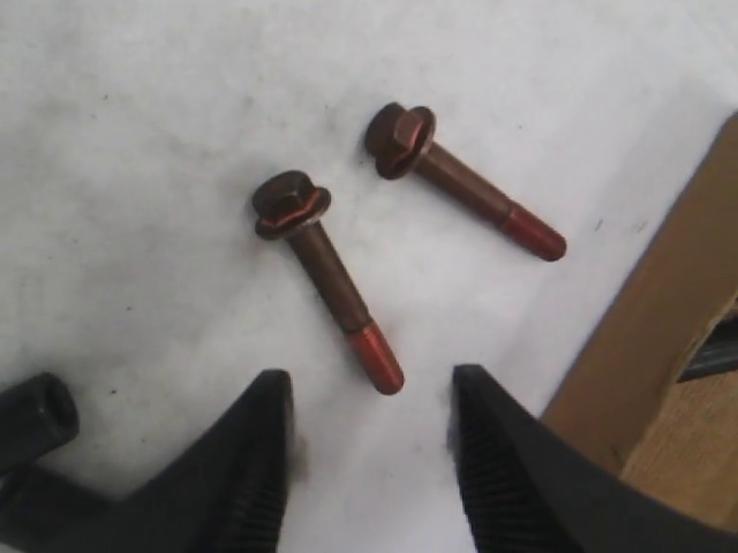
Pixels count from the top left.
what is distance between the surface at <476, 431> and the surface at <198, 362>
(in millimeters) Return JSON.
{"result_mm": 86}

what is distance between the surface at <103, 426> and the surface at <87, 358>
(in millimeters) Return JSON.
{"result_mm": 21}

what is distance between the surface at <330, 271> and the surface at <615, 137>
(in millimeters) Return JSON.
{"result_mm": 100}

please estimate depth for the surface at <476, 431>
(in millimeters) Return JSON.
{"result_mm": 99}

